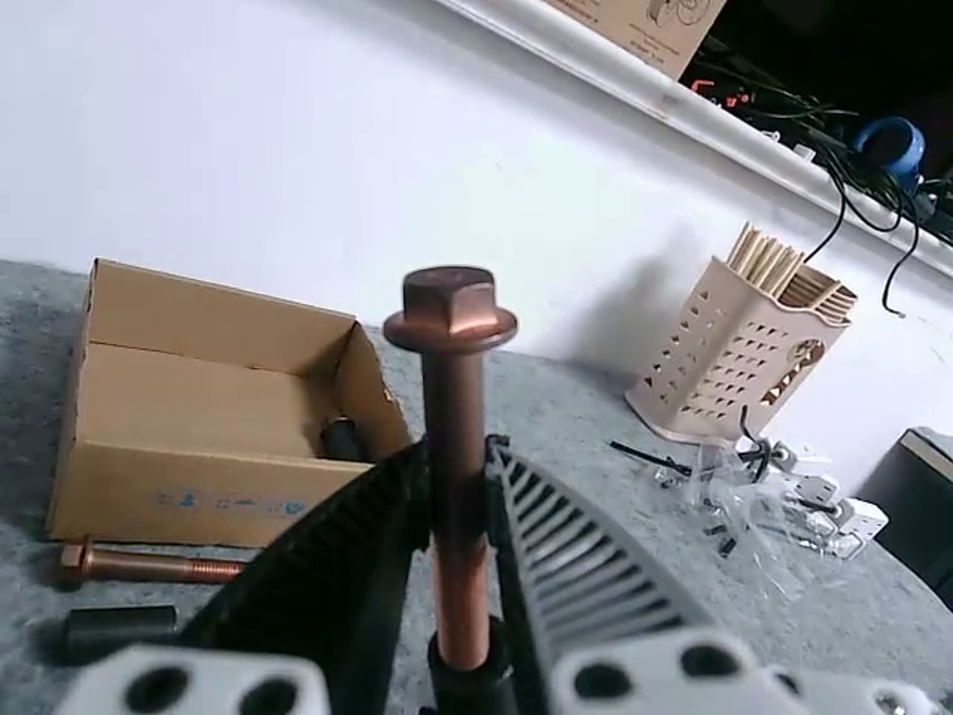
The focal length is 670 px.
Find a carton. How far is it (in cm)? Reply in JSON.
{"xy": [206, 388], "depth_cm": 38.0}
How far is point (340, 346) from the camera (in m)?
0.431
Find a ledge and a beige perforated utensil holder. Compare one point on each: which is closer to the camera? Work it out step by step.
Ledge: at (606, 67), depth ~ 48.9 cm
Beige perforated utensil holder: at (739, 349), depth ~ 58.7 cm
Comparison: 48.9 < 58.7
Closer to the camera: ledge
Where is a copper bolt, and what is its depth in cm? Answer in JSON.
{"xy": [451, 321], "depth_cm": 9.9}
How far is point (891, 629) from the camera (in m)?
0.500
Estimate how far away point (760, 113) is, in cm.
65.8
